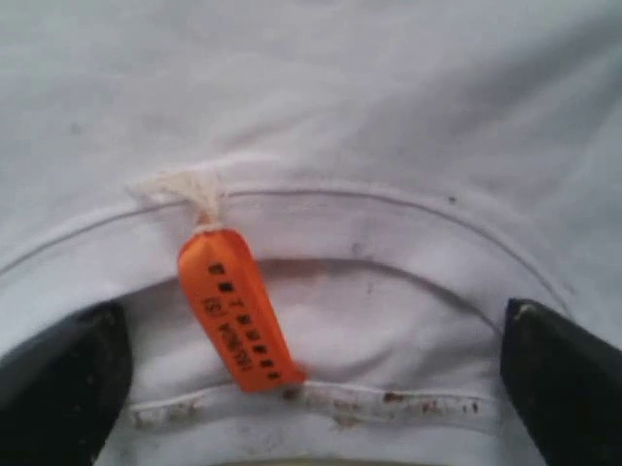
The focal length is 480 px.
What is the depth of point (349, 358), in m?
0.126
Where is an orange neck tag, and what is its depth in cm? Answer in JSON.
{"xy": [221, 281], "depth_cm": 9.8}
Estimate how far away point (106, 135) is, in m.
0.111
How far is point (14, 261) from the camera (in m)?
0.115
